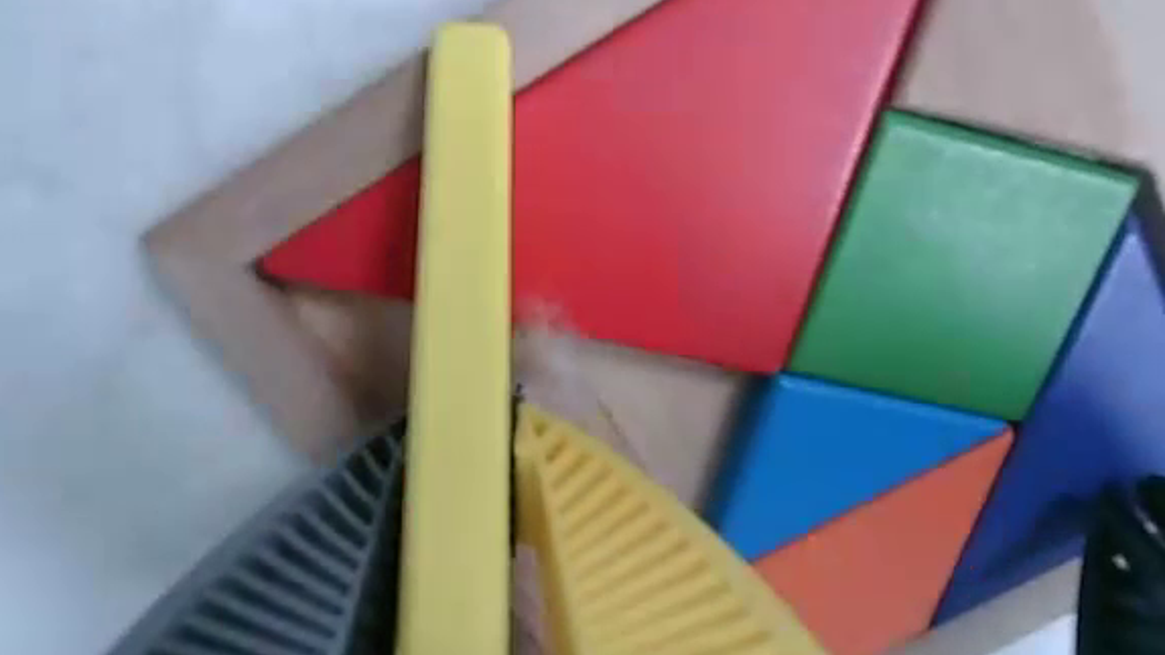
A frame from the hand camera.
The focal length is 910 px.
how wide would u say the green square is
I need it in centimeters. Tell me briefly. Around 3.3 cm, I'd say.
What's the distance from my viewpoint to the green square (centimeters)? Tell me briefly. Close to 11.3 cm.
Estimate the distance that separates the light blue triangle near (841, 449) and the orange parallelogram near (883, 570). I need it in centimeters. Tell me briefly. Somewhere around 2.2 cm.
